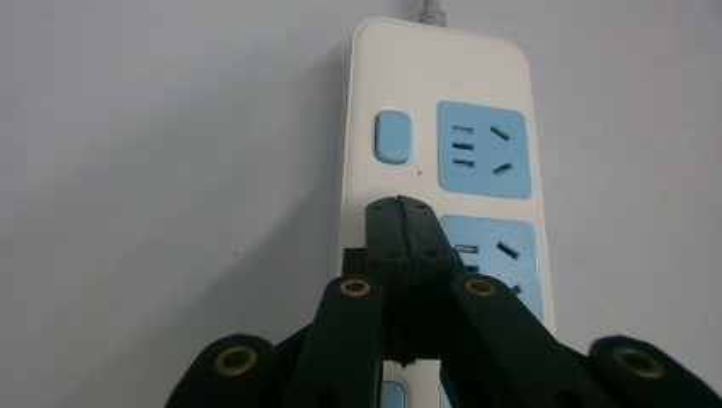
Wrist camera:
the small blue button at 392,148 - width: 0.5 inches
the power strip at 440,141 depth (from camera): 5.1 inches
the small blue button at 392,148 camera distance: 4.9 inches
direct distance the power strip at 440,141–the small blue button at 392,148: 0.7 inches
